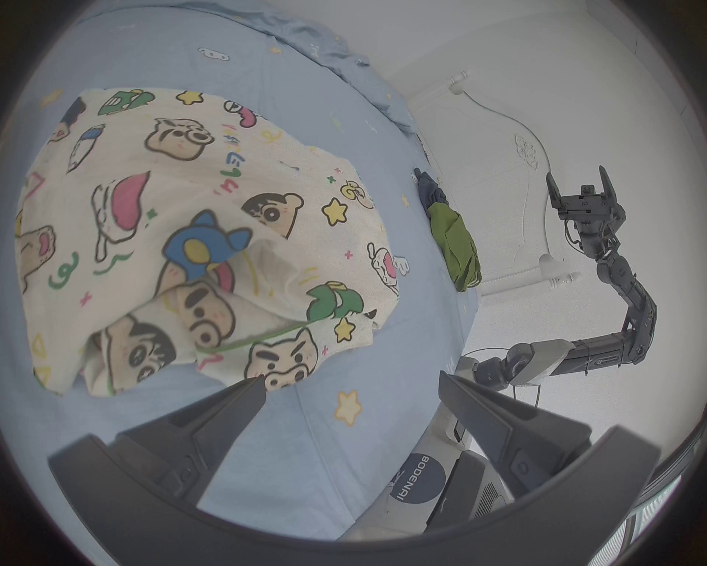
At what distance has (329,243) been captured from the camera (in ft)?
0.466

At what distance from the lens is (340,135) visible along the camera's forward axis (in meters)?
0.291

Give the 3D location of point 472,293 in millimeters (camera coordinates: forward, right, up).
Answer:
(832, 579, -48)

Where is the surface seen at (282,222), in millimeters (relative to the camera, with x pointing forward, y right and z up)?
(115, -45, 39)

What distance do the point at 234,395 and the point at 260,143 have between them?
0.168 m

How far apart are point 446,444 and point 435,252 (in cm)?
44.2

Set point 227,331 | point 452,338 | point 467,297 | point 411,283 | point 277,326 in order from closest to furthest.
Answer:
point 227,331
point 277,326
point 411,283
point 452,338
point 467,297

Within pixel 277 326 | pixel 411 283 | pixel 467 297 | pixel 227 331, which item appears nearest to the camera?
pixel 227 331

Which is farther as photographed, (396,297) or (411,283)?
(411,283)

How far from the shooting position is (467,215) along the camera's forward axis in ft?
3.121

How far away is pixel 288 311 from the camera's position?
0.107m

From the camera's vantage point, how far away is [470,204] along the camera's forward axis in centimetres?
92.8

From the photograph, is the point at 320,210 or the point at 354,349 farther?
the point at 354,349

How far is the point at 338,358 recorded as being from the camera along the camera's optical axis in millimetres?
173

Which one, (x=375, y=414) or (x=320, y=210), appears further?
(x=375, y=414)

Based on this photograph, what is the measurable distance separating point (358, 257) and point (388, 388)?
6.45 inches

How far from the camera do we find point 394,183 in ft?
1.373

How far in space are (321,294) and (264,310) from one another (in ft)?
0.117

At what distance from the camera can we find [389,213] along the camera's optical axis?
341mm

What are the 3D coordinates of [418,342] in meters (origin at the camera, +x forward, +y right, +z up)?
(0.298, 0.109, -0.098)

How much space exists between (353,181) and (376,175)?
183 mm

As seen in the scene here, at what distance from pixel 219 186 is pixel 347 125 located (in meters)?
0.359

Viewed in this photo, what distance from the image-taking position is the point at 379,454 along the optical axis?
174 millimetres
